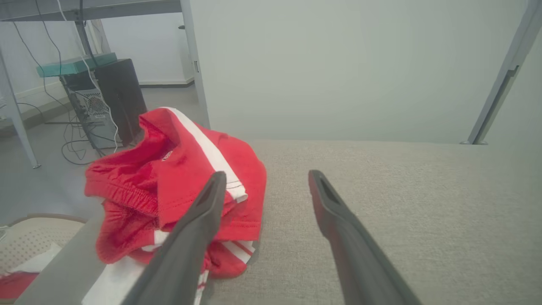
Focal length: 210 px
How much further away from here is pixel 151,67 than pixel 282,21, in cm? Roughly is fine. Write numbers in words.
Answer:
two hundred thirty-six centimetres
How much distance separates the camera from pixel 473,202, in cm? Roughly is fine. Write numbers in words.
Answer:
twenty-seven centimetres
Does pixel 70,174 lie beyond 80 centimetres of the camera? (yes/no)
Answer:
yes
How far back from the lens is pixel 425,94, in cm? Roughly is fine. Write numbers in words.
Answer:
sixty-six centimetres
